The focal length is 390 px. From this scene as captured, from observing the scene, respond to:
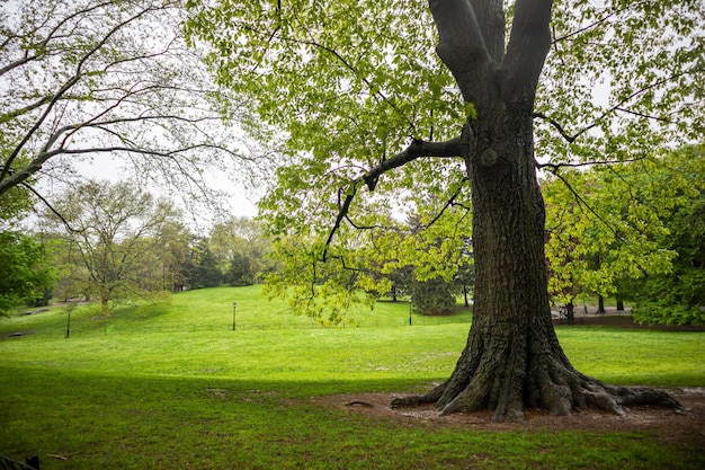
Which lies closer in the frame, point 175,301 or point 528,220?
point 528,220

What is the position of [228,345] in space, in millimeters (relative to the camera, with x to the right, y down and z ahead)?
(-8870, 7867, 27562)

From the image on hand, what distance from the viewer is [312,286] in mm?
9219

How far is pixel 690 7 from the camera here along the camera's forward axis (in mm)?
7695

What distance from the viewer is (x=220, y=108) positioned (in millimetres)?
11656

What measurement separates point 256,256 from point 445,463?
64.8 metres

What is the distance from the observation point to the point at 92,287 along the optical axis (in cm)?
2902

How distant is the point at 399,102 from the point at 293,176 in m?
2.27

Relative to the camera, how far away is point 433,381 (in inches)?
411

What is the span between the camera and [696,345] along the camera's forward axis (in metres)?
20.2

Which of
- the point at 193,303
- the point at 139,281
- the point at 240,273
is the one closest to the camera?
the point at 139,281

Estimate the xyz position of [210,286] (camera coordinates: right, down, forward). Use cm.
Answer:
(-2409, 876, 6538)

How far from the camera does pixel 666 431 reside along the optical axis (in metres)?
4.73

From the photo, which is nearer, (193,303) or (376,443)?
(376,443)

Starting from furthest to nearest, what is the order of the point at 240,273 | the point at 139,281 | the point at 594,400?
the point at 240,273 > the point at 139,281 > the point at 594,400

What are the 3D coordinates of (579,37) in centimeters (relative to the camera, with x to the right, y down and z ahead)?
(505, -439, 861)

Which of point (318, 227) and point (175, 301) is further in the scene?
point (175, 301)

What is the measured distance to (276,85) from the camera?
8.82 meters

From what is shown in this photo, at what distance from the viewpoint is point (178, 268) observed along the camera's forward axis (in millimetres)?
52031

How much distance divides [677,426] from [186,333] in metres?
35.6

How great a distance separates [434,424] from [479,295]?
89.3 inches

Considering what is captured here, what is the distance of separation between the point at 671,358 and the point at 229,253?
61.5m

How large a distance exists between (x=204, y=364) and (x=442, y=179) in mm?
16956
